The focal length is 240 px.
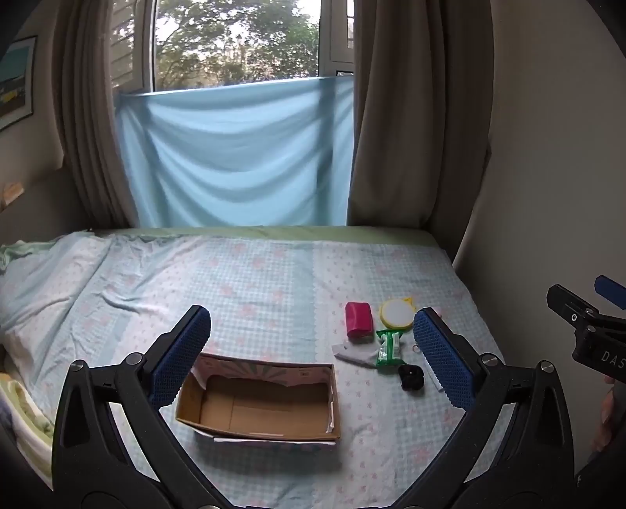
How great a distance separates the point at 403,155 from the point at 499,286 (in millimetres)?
635

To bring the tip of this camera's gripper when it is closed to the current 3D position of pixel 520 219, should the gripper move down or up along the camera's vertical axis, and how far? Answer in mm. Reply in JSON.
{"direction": "up", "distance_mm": 106}

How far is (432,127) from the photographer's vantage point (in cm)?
75.0

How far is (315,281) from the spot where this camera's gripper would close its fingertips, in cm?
65.9

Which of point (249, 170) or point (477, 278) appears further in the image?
point (249, 170)

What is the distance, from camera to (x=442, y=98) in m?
0.700

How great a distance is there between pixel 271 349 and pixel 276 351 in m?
0.015

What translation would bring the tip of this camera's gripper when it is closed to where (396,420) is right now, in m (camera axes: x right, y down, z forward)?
(0.188, 0.377, 0.280)

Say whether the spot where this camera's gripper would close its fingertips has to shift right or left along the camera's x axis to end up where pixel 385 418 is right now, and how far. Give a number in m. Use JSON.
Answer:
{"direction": "right", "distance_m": 0.163}

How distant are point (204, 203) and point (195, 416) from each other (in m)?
1.068

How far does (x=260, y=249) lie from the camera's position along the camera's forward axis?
2.953ft

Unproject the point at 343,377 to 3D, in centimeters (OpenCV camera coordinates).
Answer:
(7.3, 33.6, 51.8)

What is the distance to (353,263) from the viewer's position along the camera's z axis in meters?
0.845

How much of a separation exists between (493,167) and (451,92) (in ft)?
1.109

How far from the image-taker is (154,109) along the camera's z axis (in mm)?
888

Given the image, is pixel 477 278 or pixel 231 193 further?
pixel 231 193

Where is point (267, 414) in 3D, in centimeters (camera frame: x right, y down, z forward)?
(-10.2, 39.3, 43.0)

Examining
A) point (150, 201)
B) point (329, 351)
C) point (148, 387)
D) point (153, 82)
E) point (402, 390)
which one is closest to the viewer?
point (148, 387)

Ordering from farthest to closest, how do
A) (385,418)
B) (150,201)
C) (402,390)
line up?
(150,201) → (402,390) → (385,418)

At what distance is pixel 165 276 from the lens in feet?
2.515

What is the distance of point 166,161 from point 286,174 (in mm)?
660

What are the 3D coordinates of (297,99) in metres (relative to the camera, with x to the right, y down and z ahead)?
(-0.072, -0.613, 0.931)

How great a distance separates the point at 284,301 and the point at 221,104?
89.5 cm

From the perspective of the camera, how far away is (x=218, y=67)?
835 mm

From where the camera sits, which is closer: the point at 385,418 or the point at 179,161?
the point at 385,418

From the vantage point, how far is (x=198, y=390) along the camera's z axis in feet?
1.402

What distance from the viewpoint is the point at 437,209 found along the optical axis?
0.968 m
